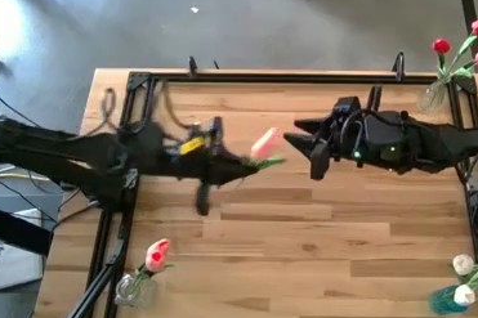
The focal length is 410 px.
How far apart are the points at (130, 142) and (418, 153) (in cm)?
44.7
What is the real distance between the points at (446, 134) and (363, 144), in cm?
13.3
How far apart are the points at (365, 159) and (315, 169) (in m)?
0.092
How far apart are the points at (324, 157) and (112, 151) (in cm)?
37.1
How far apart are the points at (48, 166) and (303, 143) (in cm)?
51.9
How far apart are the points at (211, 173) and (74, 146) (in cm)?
24.4
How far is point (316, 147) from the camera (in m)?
0.650
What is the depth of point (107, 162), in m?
0.706
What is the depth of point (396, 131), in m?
0.597
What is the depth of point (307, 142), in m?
0.700
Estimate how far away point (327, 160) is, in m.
0.644
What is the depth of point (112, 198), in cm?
90.8
